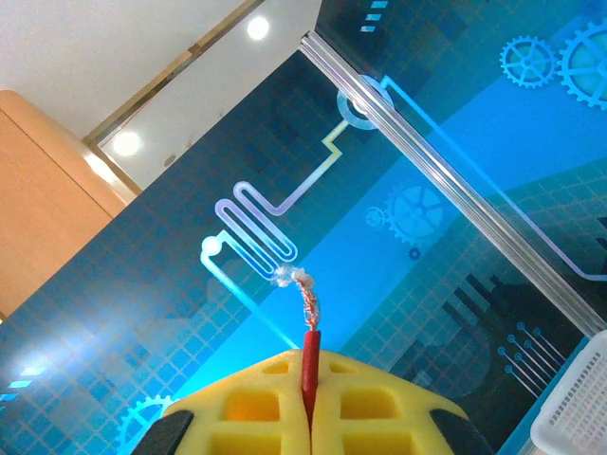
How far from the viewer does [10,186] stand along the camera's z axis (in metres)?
1.51

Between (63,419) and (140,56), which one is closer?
(63,419)

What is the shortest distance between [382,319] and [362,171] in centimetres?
32.9

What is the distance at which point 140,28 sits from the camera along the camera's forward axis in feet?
6.95

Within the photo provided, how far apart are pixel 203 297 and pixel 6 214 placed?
1266mm

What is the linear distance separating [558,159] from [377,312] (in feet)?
1.44

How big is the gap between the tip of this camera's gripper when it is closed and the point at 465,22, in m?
0.61

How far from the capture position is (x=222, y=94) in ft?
8.34

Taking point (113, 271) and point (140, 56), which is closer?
point (113, 271)

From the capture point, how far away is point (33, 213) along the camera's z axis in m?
1.51

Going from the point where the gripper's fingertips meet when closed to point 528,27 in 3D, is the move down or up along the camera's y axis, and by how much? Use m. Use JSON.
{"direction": "up", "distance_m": 0.301}

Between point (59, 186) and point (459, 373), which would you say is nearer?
point (459, 373)

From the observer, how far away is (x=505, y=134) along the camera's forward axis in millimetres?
641

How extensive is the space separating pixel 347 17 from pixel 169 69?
2152mm

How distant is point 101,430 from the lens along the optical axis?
711mm

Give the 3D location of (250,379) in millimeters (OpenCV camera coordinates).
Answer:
(-11, 30, 74)

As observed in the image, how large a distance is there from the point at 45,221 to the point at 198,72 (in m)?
1.50

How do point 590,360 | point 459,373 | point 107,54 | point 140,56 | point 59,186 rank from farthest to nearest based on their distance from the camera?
point 140,56 → point 107,54 → point 59,186 → point 459,373 → point 590,360

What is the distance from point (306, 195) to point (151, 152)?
1.98m

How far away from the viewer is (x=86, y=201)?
1.55 metres

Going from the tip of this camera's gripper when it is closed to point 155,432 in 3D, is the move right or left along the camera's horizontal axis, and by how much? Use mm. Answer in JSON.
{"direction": "left", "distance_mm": 25}

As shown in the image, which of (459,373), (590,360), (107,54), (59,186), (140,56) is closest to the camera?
(590,360)

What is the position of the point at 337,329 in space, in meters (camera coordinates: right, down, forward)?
(0.069, 0.208, 0.788)

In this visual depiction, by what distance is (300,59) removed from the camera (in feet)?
2.73

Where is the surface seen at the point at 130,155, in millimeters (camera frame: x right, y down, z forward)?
(-1145, -496, 2425)

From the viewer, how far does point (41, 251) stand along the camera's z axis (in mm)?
1500

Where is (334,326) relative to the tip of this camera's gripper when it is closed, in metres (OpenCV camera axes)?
(0.061, 0.167, 0.695)
